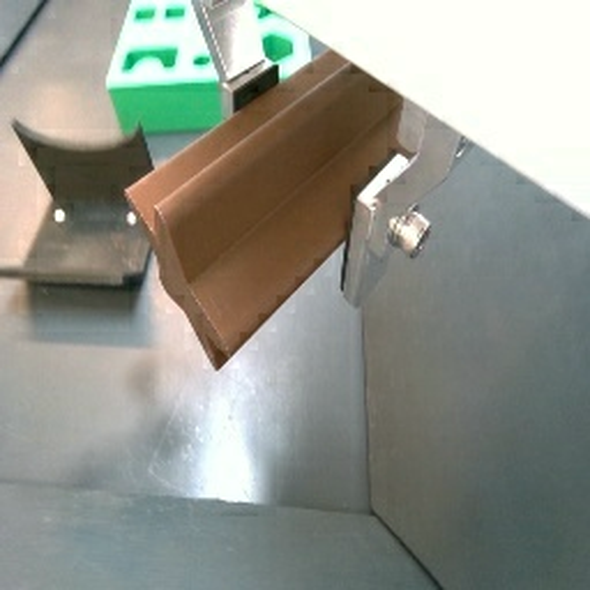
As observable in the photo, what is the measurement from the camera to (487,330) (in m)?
0.218

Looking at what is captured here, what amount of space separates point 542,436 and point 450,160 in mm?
146

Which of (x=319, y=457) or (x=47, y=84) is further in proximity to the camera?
(x=47, y=84)

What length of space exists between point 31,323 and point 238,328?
0.307 m

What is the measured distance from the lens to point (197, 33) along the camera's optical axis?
1.430ft

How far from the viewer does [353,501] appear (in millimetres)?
255

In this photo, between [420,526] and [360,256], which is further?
[420,526]

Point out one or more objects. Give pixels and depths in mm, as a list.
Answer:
- board [167,72]: 402 mm

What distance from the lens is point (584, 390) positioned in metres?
0.170

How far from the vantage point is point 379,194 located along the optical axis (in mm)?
101

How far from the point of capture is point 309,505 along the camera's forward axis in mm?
254

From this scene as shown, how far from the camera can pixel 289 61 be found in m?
0.407

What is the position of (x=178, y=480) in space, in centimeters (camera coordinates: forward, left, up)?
(26.3, 8.1, -10.3)

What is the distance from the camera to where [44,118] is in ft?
1.481

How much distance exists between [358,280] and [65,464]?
26.3cm

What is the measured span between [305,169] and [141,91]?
0.350m

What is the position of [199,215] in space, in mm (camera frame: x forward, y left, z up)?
(102, 25, 17)

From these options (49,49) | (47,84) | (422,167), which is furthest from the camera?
(49,49)
